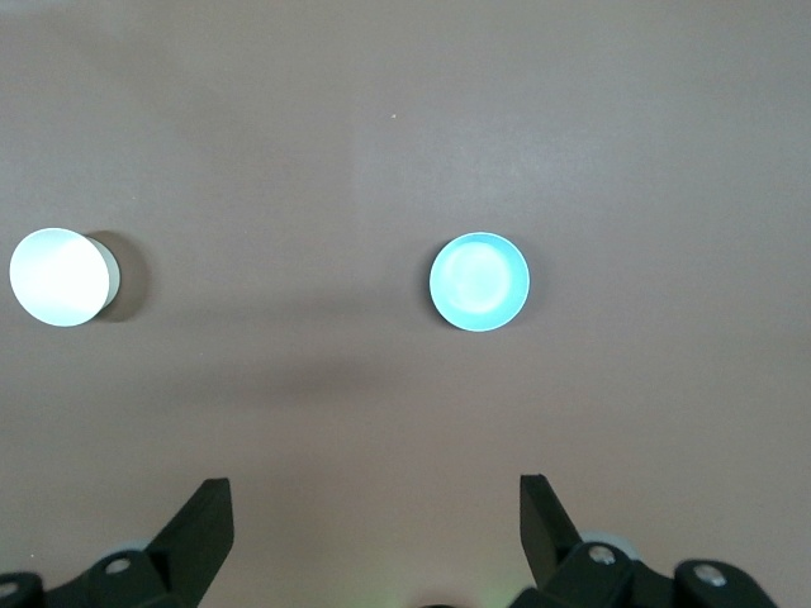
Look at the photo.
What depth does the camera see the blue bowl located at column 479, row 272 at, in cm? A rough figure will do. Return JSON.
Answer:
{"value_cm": 63}
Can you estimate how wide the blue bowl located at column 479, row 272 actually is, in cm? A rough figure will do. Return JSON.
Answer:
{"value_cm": 12}
